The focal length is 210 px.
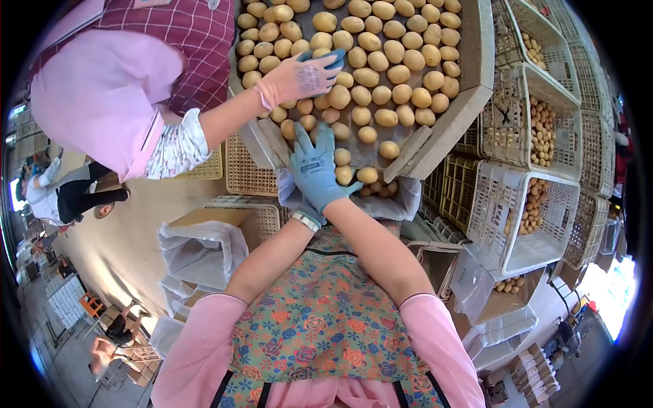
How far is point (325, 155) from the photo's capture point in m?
0.438

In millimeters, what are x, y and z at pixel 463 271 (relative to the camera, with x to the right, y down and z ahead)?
(622, 272, 720)

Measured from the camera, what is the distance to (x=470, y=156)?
0.716 meters

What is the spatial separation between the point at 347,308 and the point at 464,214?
0.803m

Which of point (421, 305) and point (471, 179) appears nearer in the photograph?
point (421, 305)

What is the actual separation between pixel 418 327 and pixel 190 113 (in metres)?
0.480

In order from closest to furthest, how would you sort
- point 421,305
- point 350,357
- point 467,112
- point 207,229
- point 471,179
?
point 350,357 → point 421,305 → point 467,112 → point 471,179 → point 207,229

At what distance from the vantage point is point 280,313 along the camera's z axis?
10.89 inches

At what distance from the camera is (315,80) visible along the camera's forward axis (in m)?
0.305

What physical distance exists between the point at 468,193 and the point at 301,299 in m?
0.841

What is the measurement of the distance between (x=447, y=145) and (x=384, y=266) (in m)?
0.274

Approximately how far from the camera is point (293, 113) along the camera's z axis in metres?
0.482

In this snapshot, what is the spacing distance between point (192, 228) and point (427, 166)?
0.945 metres

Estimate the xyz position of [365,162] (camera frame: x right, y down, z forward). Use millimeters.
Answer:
(119, -119, 520)

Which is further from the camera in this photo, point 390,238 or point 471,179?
point 471,179

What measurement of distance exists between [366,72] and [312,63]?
14.6 centimetres

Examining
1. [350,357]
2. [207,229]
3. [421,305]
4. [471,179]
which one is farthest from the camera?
[207,229]

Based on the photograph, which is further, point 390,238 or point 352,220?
point 352,220

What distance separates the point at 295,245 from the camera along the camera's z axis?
17.46 inches

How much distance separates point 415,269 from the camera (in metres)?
0.320

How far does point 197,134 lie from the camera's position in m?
0.282

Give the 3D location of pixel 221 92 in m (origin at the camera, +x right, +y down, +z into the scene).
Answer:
(-0.200, -0.238, 0.349)

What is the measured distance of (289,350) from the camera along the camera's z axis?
0.685 feet
